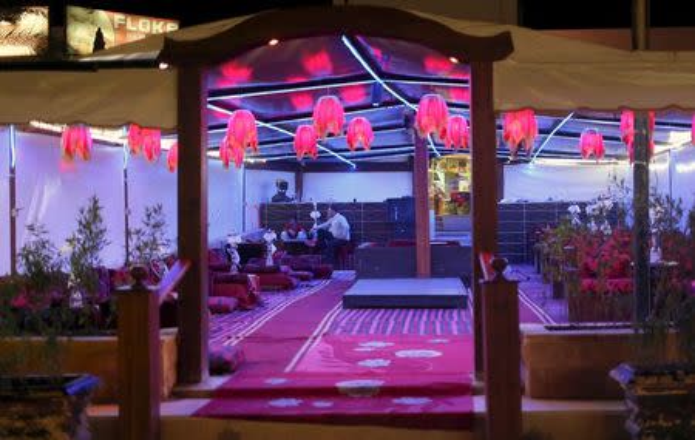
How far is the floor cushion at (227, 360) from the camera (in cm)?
721.9
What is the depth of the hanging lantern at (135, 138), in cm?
1079.7
